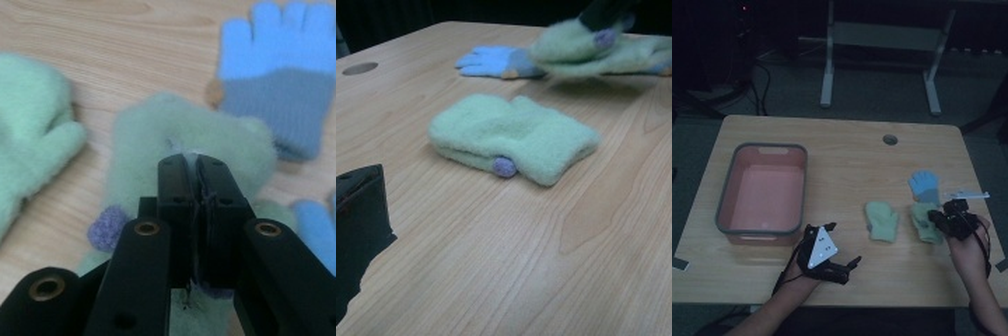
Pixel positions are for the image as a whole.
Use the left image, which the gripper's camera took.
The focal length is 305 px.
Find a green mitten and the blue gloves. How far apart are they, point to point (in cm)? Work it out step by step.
Green mitten: at (192, 140), depth ≈ 12.6 cm
Blue gloves: at (283, 77), depth ≈ 17.9 cm
Gap across the image ≈ 7.3 cm
Depth gap = 17.9 − 12.6 = 5.3 cm
Distance = √(gap across the image² + depth gap²) = √(7.3² + 5.3²) = 9.0 cm
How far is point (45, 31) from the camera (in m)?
0.225
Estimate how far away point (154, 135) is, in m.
0.129
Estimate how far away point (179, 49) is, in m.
0.211
